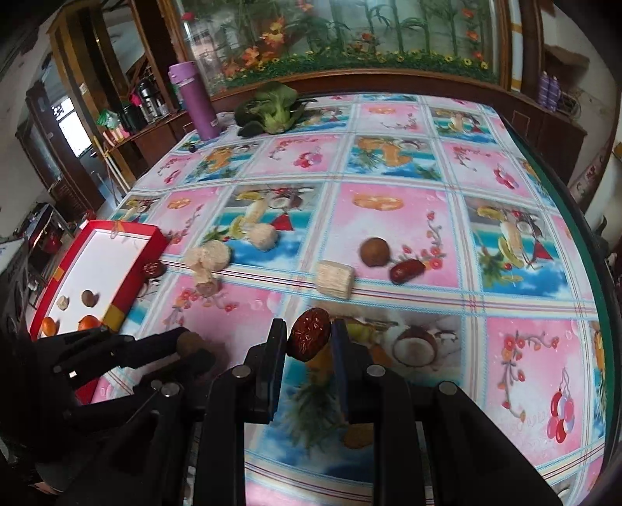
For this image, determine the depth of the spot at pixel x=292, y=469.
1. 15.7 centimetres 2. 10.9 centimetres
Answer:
2.
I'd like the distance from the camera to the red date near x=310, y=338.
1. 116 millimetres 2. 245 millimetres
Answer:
1.
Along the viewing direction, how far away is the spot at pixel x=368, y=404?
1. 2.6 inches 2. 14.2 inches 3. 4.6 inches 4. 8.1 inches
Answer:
1.
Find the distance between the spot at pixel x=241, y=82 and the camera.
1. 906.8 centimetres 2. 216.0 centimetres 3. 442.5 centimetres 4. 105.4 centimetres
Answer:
4.
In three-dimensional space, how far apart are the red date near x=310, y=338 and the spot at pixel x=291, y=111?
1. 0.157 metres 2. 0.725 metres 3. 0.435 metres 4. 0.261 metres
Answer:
3.
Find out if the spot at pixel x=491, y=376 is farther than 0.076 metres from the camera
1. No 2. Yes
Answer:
2.
